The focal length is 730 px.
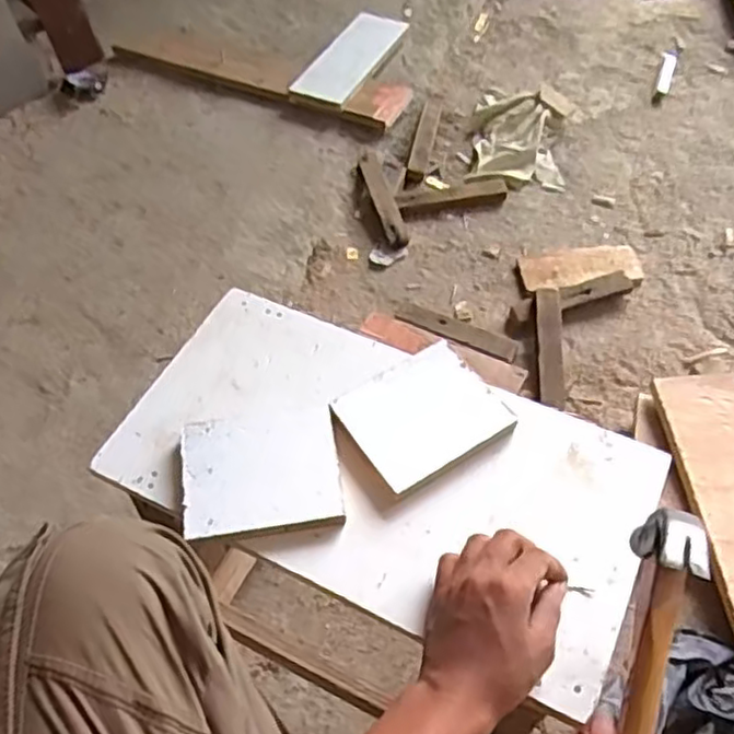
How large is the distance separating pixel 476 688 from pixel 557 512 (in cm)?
17.3

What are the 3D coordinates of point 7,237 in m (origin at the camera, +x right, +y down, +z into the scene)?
(-0.545, -0.196, 1.106)

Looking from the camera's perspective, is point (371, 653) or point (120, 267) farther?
point (120, 267)

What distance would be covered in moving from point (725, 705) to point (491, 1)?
1291 millimetres

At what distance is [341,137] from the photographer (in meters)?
1.19

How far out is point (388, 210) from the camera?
111.6 centimetres

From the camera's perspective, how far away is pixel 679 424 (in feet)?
2.74

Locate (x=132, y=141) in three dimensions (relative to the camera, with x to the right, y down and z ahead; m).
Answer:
(-0.388, -0.374, 1.212)

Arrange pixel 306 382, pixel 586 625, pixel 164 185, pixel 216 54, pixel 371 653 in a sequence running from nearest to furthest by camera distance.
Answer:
pixel 586 625 → pixel 306 382 → pixel 371 653 → pixel 164 185 → pixel 216 54

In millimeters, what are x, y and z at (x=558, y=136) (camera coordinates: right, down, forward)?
(318, -383, 1215)

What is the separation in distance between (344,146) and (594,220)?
41.0cm

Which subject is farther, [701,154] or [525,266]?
[701,154]

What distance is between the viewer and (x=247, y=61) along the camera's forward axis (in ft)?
4.29

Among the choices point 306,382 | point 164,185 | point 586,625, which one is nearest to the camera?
point 586,625

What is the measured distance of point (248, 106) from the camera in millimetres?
1247

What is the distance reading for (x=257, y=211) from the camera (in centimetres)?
110.3

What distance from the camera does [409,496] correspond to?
1.864 ft

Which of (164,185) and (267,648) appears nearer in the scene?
(267,648)

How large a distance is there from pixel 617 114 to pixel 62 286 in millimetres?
945

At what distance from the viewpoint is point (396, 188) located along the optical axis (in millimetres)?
1144

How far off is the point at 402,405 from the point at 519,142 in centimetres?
73.0

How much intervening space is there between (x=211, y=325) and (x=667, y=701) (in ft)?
1.77

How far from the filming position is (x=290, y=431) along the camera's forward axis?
0.60 metres
